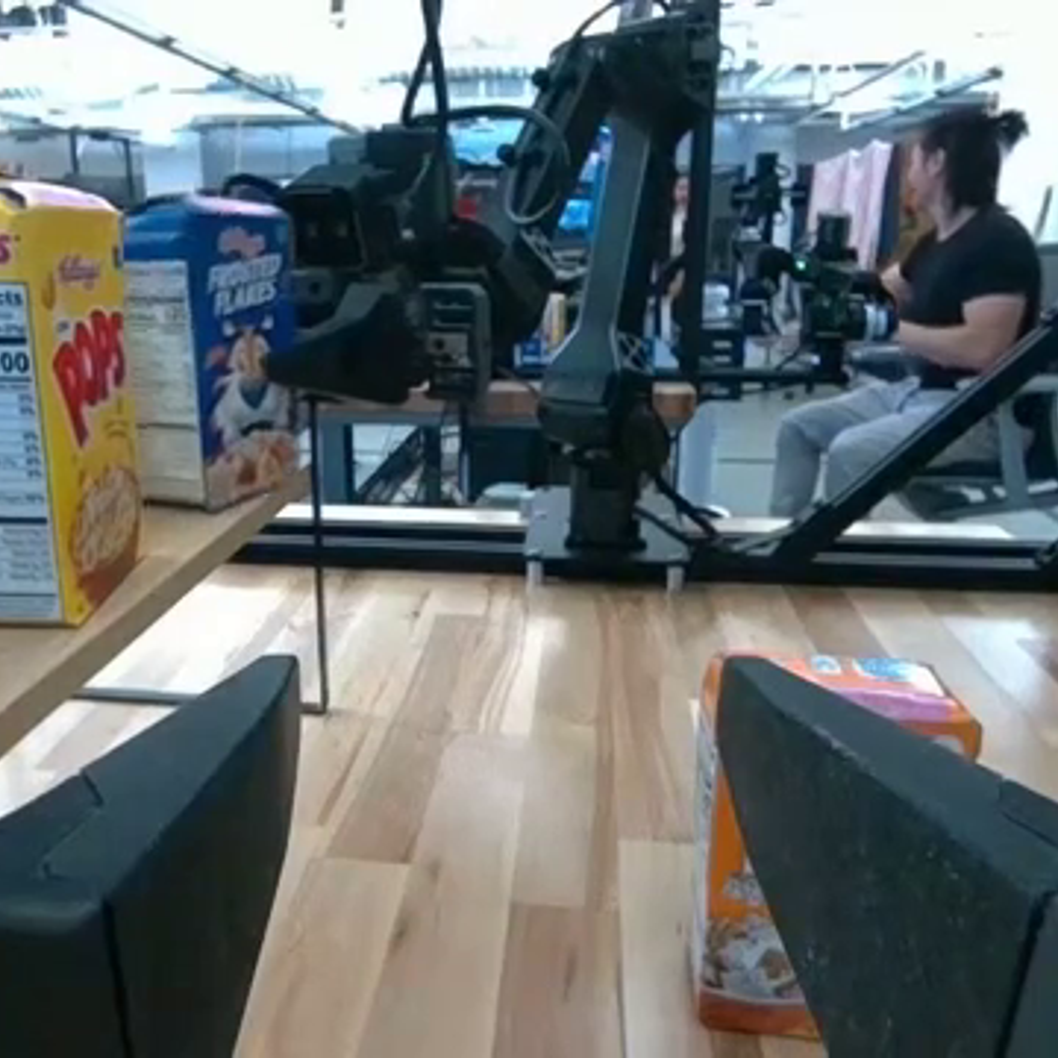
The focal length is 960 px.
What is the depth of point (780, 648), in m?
0.624
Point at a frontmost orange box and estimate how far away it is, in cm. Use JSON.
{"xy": [739, 956], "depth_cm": 31.2}
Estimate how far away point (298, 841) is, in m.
0.430
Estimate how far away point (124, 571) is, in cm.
32.6
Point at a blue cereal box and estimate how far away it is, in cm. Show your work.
Position in the image: (210, 245)
Opposite edges: (206, 197), (217, 506)
Span in the image = sqrt((217 - 206)^2 + (506 - 197)^2) = 309 px
Real span ≈ 12.6 cm
Depth = focal length * real span / span in the image = 960 * 12.6 / 309 = 39.1 cm
